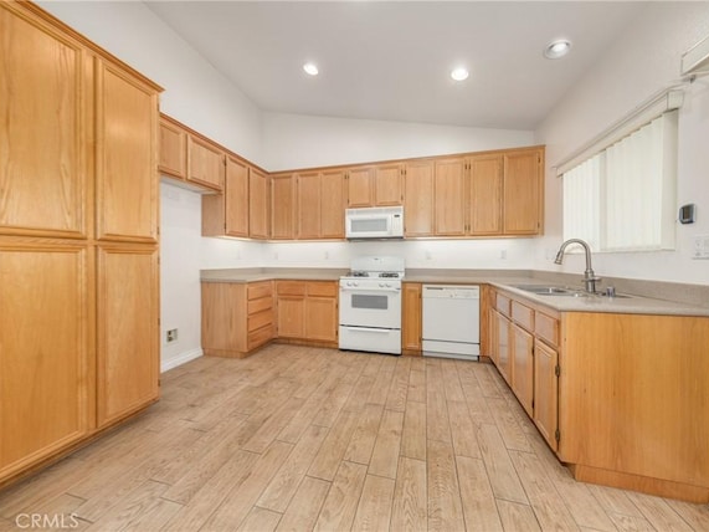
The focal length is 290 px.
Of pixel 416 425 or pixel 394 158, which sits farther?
pixel 394 158

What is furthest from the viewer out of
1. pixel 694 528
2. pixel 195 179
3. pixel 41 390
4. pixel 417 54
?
pixel 195 179

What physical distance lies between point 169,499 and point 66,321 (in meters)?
1.08

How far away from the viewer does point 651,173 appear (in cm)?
173

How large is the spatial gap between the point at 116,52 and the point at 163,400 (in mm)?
2789

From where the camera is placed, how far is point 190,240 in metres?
3.23

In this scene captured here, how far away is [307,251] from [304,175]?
111 centimetres

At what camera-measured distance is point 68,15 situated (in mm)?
1980

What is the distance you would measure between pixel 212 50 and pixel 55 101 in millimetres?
2063

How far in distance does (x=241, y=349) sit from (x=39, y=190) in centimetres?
229

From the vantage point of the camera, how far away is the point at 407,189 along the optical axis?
3.73 m

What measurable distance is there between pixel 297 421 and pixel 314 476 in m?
0.56

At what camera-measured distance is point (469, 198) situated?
3522mm

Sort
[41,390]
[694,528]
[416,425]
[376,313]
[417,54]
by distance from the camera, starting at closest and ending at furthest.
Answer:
[694,528], [41,390], [416,425], [417,54], [376,313]

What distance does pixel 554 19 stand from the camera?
1.88 meters

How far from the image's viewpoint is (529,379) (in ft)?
6.46

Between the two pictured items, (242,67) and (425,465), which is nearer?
(425,465)

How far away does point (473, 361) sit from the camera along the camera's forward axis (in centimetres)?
325

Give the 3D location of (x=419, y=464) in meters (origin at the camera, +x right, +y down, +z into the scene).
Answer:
(0.37, 1.11, 1.61)

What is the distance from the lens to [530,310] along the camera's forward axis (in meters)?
1.99

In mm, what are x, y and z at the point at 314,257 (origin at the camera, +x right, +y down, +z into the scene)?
(-601, -122, 4418)

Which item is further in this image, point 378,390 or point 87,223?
point 378,390

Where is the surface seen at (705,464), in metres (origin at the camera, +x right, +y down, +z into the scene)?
(1.63, 0.92, 1.31)
